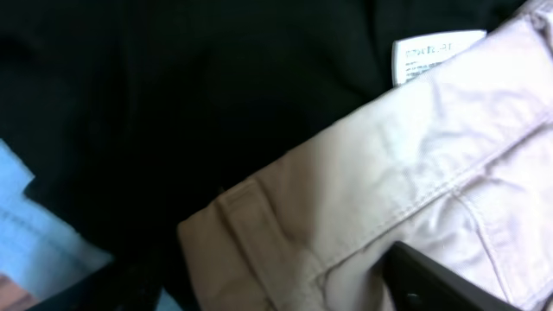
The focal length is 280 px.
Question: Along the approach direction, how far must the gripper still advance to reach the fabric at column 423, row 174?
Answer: 0.01 meters

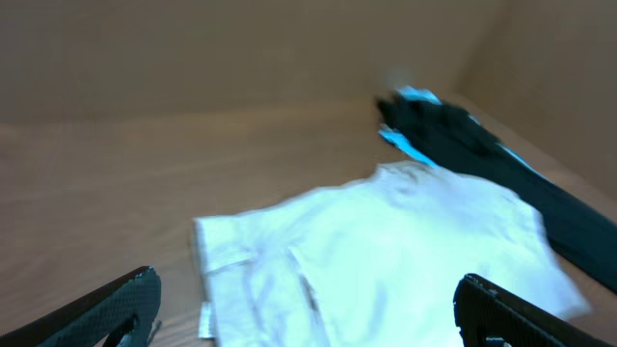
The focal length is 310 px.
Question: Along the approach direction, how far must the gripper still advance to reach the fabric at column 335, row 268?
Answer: 0.23 meters

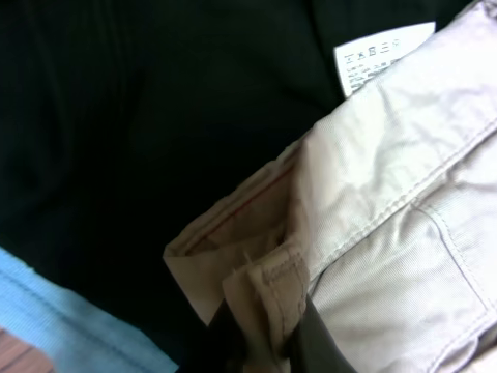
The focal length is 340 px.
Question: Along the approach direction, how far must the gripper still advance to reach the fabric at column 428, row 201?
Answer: 0.02 meters

